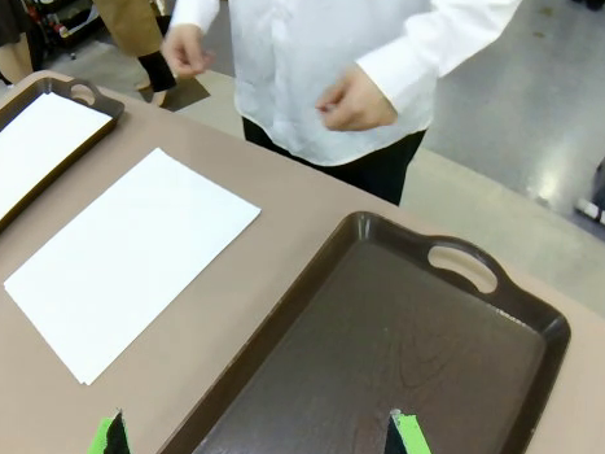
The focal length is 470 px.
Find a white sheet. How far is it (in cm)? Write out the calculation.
Location: (99, 283)
Edges: (43, 337), (202, 177)
Size in the image = sqrt((202 - 43)^2 + (337 - 177)^2) = 226 px
Physical size: about 30.8 cm
Distance from the camera = focal length * physical size / size in the image = 470 * 30.8 / 226 = 64.1 cm
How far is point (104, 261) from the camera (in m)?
0.621
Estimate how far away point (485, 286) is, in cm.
45.6
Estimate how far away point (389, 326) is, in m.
0.466
